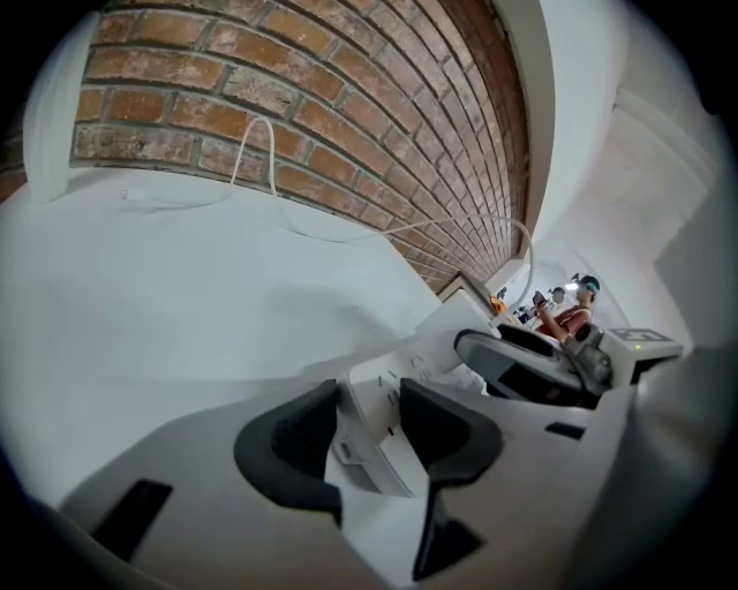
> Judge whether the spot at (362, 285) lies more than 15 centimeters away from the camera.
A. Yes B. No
A
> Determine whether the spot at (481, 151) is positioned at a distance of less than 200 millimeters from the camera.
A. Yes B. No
B
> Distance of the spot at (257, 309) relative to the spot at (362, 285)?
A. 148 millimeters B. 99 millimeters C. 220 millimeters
A
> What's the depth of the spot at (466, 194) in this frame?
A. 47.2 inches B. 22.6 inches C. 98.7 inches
B
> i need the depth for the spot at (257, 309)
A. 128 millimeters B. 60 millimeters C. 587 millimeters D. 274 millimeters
A
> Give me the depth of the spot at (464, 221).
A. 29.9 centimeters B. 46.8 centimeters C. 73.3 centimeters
C
